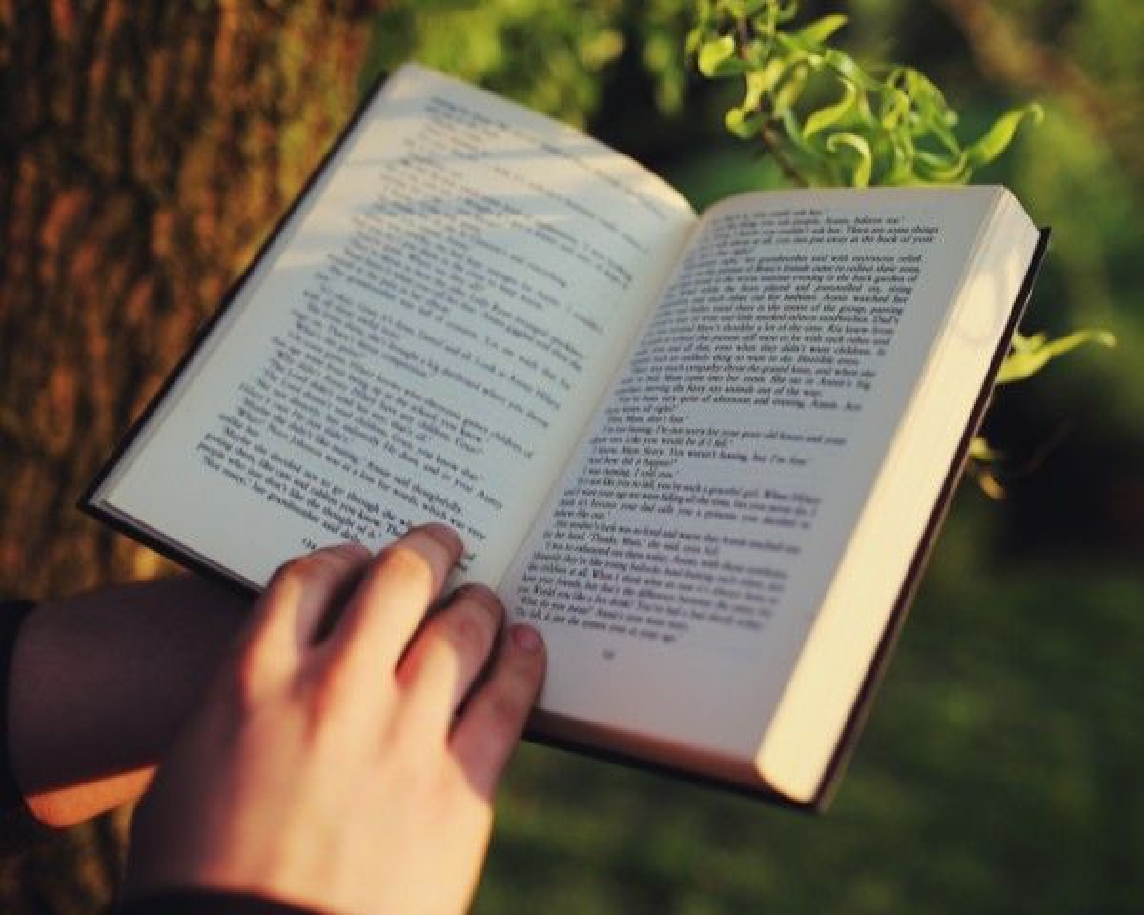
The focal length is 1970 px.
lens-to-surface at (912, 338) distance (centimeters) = 72.5
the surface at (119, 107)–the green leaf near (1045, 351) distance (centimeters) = 44.3
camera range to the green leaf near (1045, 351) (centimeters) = 80.1
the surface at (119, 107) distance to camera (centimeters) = 92.8
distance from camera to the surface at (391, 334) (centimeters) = 80.4
